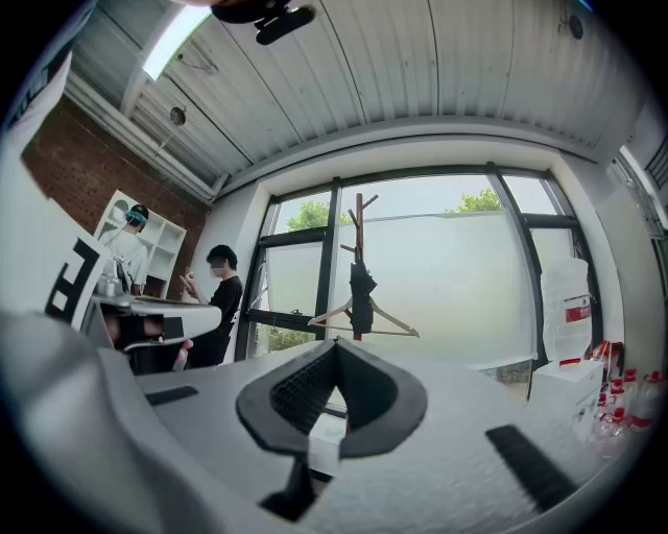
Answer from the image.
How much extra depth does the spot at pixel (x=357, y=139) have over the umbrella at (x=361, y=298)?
0.75 m

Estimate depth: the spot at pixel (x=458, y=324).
0.88 m

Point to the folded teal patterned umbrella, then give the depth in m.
Can't see any folded teal patterned umbrella

